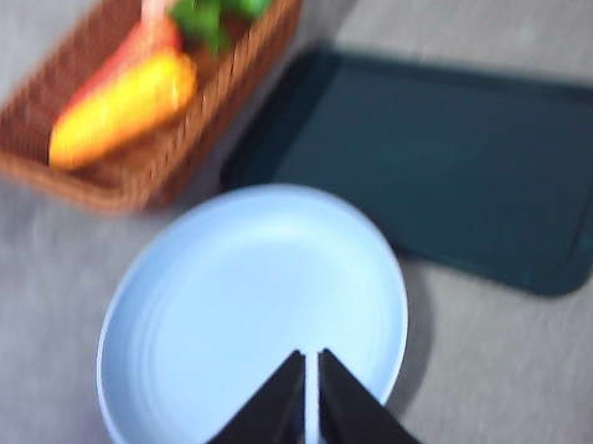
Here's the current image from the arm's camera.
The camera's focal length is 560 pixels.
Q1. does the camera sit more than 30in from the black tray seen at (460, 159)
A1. No

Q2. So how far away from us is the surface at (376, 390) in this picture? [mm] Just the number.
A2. 307

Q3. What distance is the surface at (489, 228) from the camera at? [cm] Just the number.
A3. 34.2

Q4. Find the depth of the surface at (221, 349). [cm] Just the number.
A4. 36.1

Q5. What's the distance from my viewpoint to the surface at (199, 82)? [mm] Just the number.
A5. 485

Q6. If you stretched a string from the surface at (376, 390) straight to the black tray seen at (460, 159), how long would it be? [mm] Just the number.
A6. 164

